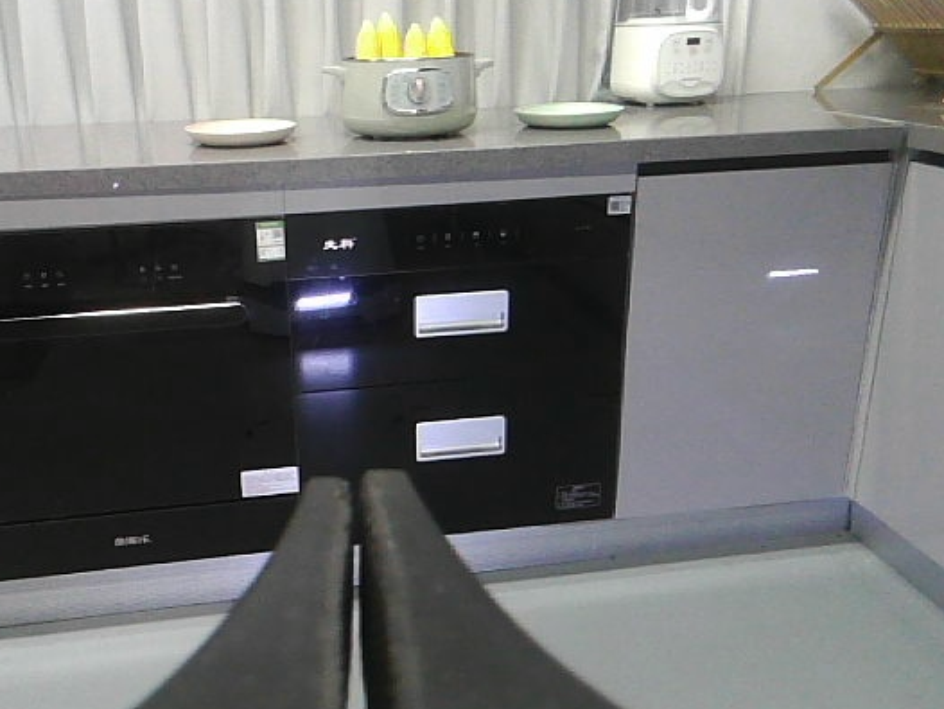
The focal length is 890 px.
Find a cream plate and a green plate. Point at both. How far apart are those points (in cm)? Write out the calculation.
Cream plate: pixel (243, 131), depth ~ 161.0 cm
Green plate: pixel (569, 113), depth ~ 160.5 cm
Difference across the image ~ 58.8 cm
Depth difference = 161.0 - 160.5 = 0.5 cm
Total distance = sqrt(difference across the image**2 + depth difference**2) = sqrt(58.8**2 + 0.5**2) = 58.8 cm
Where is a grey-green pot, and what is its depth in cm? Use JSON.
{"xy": [408, 94], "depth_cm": 148.1}
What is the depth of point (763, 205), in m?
1.52
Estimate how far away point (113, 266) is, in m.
1.41
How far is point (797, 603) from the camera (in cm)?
160.9
